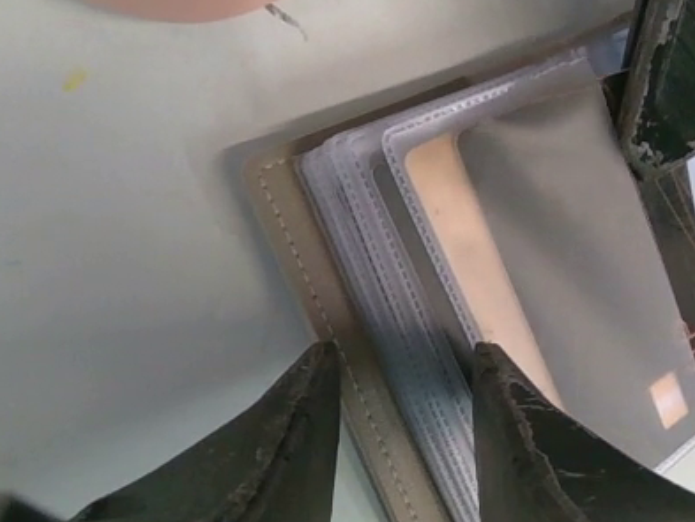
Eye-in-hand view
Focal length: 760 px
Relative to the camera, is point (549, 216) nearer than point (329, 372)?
no

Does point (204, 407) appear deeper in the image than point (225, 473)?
yes

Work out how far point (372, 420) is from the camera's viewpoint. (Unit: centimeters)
15.6 cm

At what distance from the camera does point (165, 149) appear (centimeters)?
15.3 cm

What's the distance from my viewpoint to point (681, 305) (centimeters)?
16.7 cm

